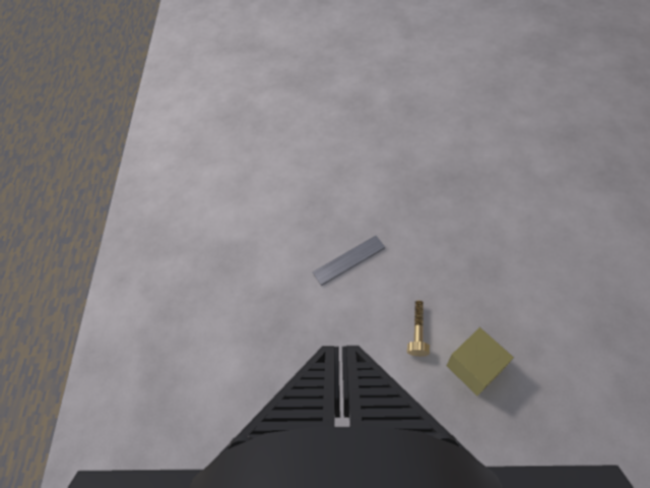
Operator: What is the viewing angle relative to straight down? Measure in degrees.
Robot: about 31 deg
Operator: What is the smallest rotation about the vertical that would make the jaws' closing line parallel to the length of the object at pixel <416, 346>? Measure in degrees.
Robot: about 83 deg
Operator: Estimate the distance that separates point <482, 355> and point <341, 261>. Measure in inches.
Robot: about 6.2 inches
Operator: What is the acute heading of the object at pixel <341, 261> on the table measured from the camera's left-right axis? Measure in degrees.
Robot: about 31 deg
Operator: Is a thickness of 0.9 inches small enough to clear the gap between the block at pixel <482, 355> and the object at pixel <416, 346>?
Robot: no
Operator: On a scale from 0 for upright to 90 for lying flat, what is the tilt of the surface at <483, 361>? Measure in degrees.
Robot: about 90 deg
